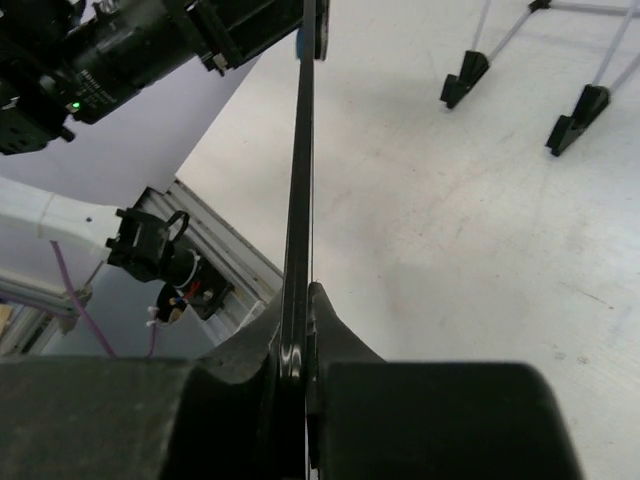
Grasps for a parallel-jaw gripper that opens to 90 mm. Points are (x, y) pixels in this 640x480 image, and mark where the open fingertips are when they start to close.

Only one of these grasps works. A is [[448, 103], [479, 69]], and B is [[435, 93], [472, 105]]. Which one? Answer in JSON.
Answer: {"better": "B", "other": "too_narrow"}

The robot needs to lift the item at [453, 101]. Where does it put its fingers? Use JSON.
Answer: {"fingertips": [[437, 95], [472, 102]]}

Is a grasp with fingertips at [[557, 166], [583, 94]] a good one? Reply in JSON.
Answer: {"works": true}

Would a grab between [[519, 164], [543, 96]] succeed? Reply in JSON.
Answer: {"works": false, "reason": "misses"}

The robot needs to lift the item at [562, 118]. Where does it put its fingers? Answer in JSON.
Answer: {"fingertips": [[542, 157], [612, 88]]}

